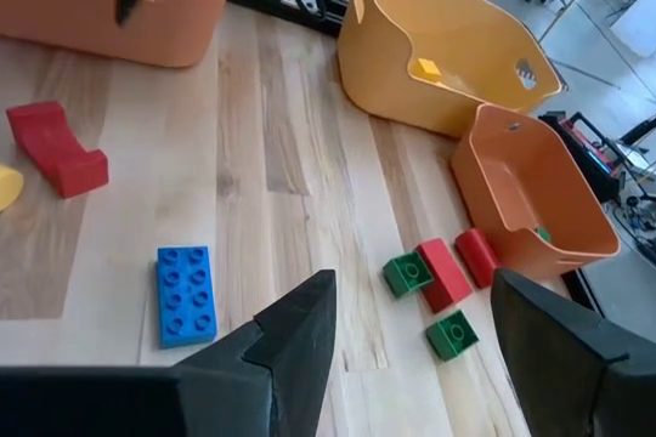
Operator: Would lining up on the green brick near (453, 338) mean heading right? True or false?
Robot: True
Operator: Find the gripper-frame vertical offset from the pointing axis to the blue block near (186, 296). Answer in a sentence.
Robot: The up/down move of the end effector in its own frame that lines it up with the blue block near (186, 296) is 0.080 m down.
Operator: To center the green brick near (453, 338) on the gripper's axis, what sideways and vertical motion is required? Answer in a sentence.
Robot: The in-plane displacement from the gripper axis to the green brick near (453, 338) amounts to 0.055 m to the right and 0.155 m down.
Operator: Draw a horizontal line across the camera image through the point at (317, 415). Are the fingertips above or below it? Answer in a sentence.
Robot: In the camera image, the fingertips are above the point at (317, 415).
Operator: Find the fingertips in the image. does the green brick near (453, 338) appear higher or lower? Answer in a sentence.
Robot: The green brick near (453, 338) is lower in the image.
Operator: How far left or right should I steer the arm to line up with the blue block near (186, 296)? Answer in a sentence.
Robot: The horizontal offset in the image from the tool tip to the blue block near (186, 296) is 0.133 m to the left.
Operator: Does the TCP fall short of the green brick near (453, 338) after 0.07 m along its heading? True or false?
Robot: True
